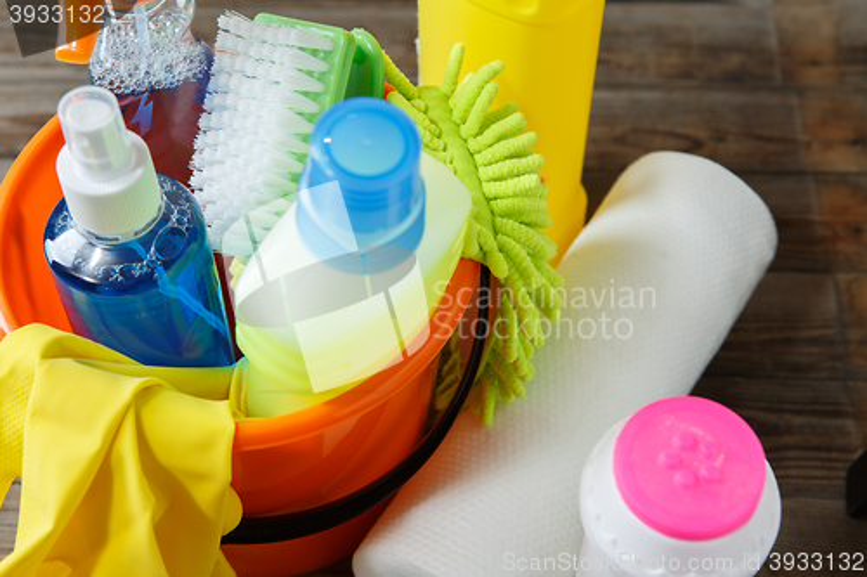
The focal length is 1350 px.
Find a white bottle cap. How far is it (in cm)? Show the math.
Position in the image: (104, 165)
Edge pixels: (78, 89), (127, 233)
Apparent size = √((127 - 78)² + (233 - 89)²) = 152 px
True size ≈ 5.9 cm
Distance from the camera = focal length · true size / apparent size = 1350 · 5.9 / 152 = 52.4 cm
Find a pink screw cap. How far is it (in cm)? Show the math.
Position in the image: (689, 468)
Edge pixels: (619, 435), (758, 501)
Apparent size = √((758 - 619)² + (501 - 435)²) = 154 px
True size ≈ 6.4 cm
Distance from the camera = focal length · true size / apparent size = 1350 · 6.4 / 154 = 56.1 cm
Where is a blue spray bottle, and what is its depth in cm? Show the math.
Position in the image: (132, 246)
Edge pixels: (66, 94), (181, 364)
Apparent size = √((181 - 66)² + (364 - 94)²) = 293 px
True size ≈ 12.5 cm
Distance from the camera = focal length · true size / apparent size = 1350 · 12.5 / 293 = 57.6 cm
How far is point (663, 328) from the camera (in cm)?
75.8
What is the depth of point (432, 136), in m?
0.664
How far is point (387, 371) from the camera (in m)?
0.596
